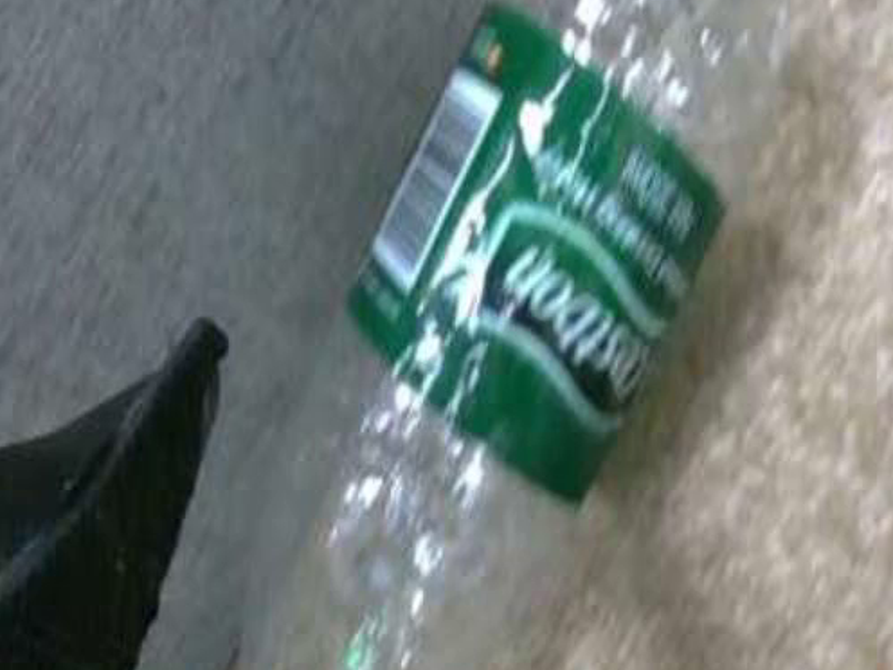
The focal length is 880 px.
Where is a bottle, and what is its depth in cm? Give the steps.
Location: (551, 220)
Edge pixels: (329, 347), (600, 462)
Span in the image = √((600 − 329)² + (462 − 347)²) = 294 px
Actual span ≈ 5.5 cm
Distance = focal length × actual span / span in the image = 880 × 5.5 / 294 = 16.5 cm
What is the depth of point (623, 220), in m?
0.156
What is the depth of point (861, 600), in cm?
16.5
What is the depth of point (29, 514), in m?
0.085
